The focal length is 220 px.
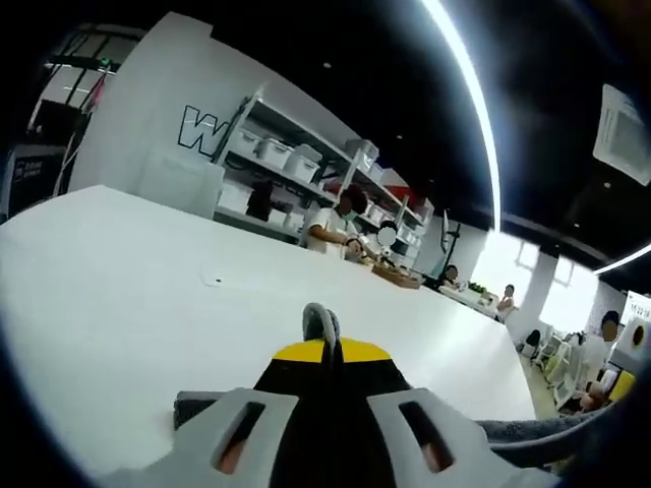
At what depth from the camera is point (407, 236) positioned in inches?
160.24

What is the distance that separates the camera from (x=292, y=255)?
2.793ft

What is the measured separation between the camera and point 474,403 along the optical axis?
0.221 m

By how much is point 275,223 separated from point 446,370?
2.396m

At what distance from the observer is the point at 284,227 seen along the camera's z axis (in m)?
2.518

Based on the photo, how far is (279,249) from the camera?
0.846 m

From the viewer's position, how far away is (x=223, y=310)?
26.7cm

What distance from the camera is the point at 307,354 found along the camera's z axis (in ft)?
0.291

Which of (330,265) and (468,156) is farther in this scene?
(468,156)

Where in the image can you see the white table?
(122, 305)

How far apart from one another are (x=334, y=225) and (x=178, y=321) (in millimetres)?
1696

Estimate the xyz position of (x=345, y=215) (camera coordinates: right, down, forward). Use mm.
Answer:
(142, -275, 1969)

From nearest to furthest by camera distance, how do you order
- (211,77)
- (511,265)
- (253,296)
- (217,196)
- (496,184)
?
(253,296), (217,196), (211,77), (496,184), (511,265)

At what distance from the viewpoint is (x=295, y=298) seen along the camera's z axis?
0.437 meters

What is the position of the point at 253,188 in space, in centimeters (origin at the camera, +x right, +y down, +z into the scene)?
(-88.5, -65.6, 234.3)

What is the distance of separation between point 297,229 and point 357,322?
2302mm

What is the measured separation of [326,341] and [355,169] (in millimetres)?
2813

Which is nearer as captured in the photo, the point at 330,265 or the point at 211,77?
the point at 330,265
